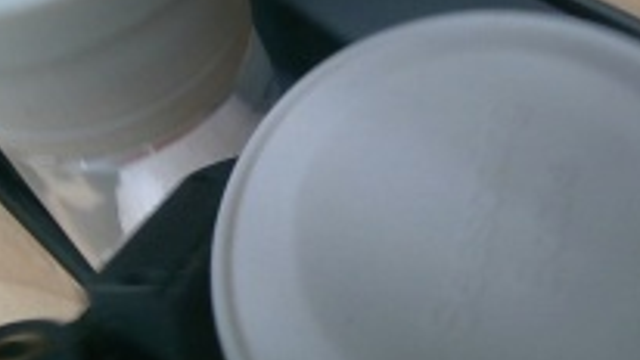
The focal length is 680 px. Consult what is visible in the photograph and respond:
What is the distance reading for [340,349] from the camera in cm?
6.5

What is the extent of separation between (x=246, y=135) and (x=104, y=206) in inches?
1.44

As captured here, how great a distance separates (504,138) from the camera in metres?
0.073

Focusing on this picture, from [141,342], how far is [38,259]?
20.2 cm

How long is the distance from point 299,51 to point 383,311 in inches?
8.59

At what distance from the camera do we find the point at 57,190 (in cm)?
14.2

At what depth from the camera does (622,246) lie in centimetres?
6.5

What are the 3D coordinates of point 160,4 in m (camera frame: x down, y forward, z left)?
(-0.026, 0.104, 0.023)

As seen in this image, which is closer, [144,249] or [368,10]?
[144,249]

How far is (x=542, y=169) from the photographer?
0.070m

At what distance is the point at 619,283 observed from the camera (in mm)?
63

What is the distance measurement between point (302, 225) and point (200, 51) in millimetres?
55

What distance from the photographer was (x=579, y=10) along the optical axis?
256 millimetres

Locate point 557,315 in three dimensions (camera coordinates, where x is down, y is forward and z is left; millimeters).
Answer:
(13, 63, -23)

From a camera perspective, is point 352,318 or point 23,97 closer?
point 352,318

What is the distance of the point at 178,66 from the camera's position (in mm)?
114

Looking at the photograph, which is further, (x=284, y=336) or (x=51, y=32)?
(x=51, y=32)

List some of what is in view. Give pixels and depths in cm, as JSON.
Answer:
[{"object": "white lid", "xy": [507, 256], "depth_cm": 6.6}]
